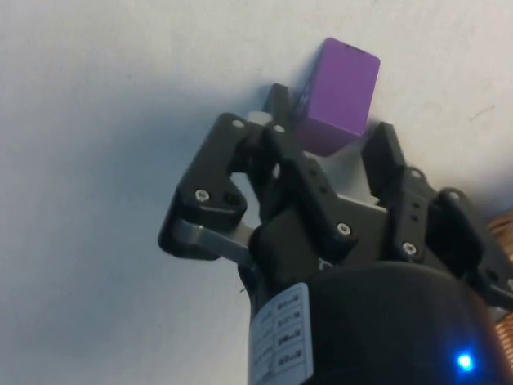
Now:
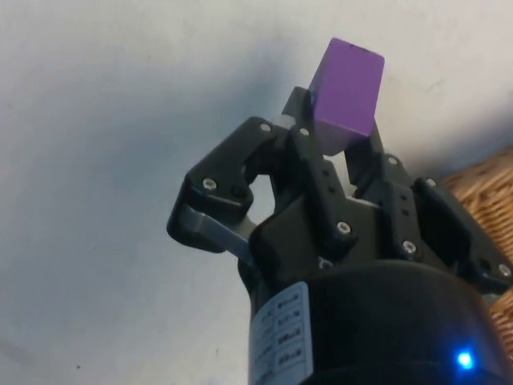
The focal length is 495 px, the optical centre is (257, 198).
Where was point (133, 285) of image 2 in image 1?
[115, 333]
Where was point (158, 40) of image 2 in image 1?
[139, 55]
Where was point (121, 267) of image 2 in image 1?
[100, 314]
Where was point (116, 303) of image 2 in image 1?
[96, 352]
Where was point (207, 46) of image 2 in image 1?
[201, 62]
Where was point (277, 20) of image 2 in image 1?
[289, 31]
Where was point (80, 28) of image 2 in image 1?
[40, 39]
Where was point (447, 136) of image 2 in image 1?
[494, 172]
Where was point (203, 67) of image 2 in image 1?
[196, 88]
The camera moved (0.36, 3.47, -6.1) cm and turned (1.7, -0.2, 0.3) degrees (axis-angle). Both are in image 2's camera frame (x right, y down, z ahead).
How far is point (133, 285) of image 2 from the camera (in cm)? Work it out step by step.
In image 1: (115, 333)
Lens distortion: small
With the camera's turn undone = (115, 333) rotated by (-1.7, 0.2, -0.3) degrees = (116, 350)
Disparity in y = 350 - 285 = 65 px
Pixels from centre = 350 - 198 = 152 px
Depth = (focal length * move down - pixels from centre * move ahead) / disparity = (495 * 3.47 - 152 * (-6.1)) / 65 = (1717.65 - (-927.2)) / 65 = 2644.85 / 65 = 40.7 cm
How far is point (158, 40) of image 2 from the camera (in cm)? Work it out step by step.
In image 1: (139, 55)
Lens distortion: small
With the camera's turn undone = (139, 55) rotated by (-1.7, 0.2, -0.3) degrees = (141, 71)
Disparity in y = 71 - 40 = 31 px
Pixels from centre = 71 - 198 = -127 px
Depth = (focal length * move down - pixels from centre * move ahead) / disparity = (495 * 3.47 - (-127) * (-6.1)) / 31 = (1717.65 - 774.7) / 31 = 942.95 / 31 = 30.4 cm
